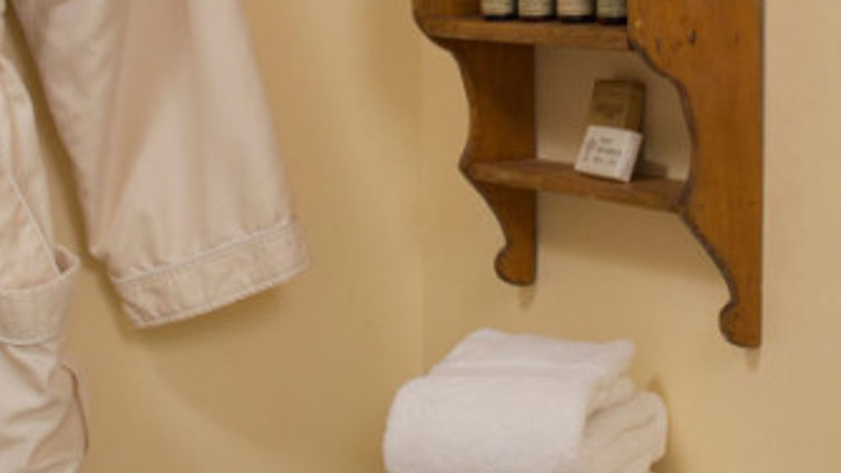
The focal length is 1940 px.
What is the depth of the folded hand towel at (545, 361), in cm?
172.0
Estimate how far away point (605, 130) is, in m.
1.762
